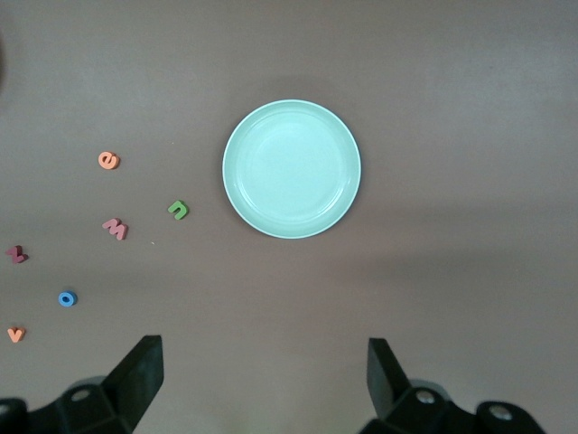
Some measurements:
Q: the blue plate at 292,163 how wide
(Unit: m) Round it.
A: 0.20 meters
